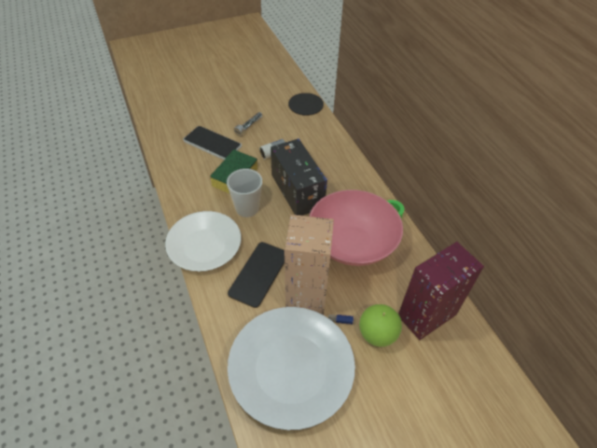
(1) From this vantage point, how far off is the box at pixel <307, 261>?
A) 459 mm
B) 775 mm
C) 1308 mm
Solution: B
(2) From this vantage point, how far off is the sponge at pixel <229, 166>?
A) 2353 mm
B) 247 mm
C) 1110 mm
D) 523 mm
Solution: C
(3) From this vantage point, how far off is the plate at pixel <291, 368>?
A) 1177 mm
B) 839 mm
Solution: B
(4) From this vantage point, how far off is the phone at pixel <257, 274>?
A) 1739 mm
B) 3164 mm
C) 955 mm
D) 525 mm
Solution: C
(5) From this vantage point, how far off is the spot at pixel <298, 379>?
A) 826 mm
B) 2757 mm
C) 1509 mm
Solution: A
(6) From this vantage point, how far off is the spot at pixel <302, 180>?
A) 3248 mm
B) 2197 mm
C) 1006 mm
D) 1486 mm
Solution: C
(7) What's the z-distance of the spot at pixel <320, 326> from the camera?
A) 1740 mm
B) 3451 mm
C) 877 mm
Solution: C
